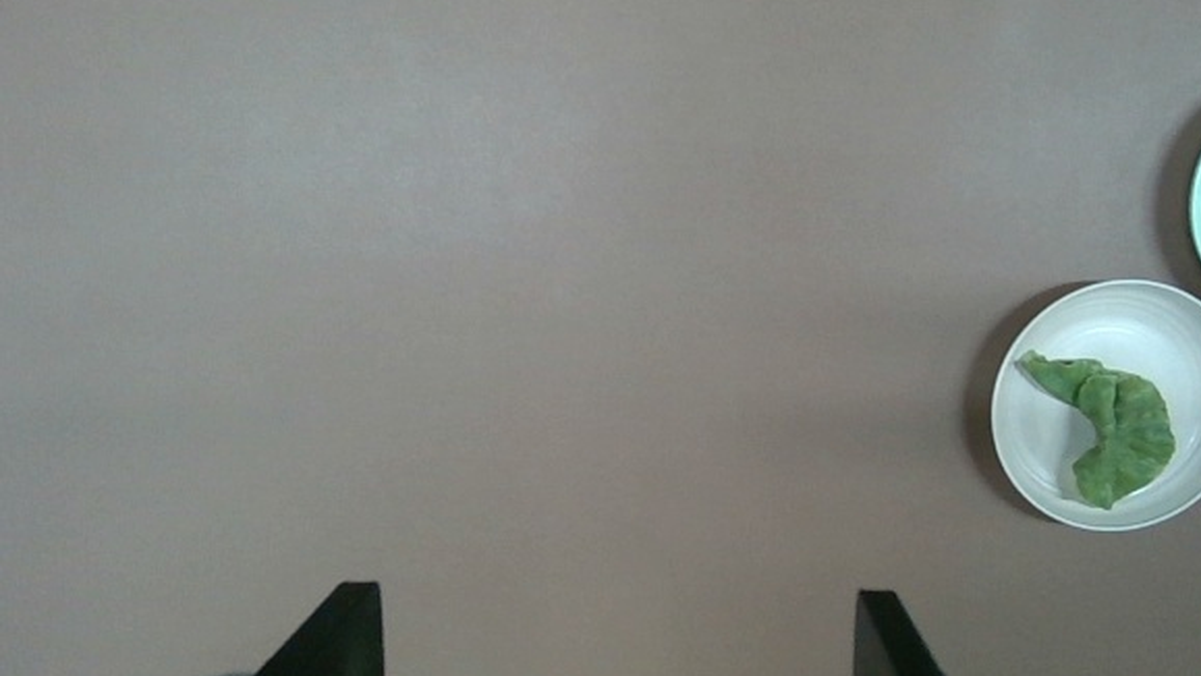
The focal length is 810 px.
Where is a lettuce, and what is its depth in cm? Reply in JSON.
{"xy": [1114, 419], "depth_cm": 62.3}
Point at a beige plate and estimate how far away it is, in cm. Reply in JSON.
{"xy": [1193, 339], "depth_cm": 61.8}
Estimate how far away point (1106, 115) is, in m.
0.61
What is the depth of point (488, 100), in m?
0.61
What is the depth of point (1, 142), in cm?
61.9
